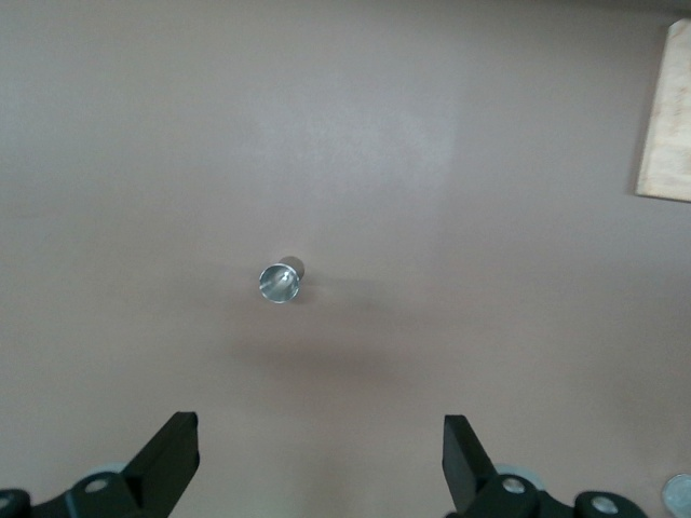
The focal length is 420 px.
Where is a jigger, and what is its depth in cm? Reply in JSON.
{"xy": [282, 283], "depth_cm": 51.5}
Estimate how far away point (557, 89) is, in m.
0.590
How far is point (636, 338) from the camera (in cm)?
65.0
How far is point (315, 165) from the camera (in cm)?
60.0
